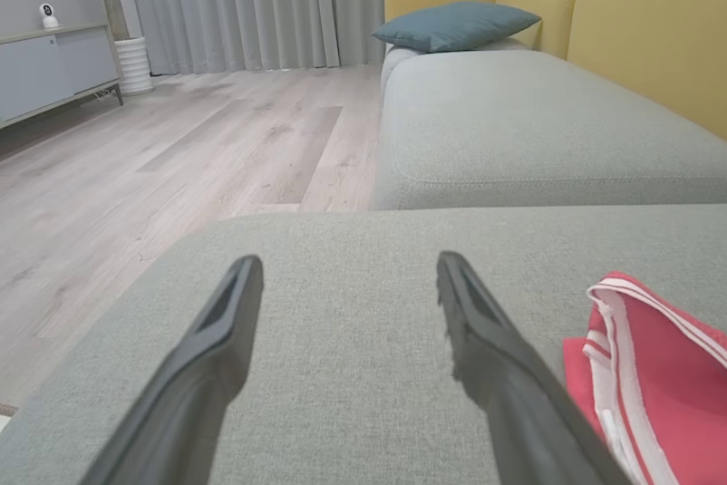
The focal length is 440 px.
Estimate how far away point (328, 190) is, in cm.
145.5
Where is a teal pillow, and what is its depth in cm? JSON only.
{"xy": [466, 24], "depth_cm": 160.3}
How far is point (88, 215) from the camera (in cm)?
141.5
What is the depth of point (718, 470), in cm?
18.2
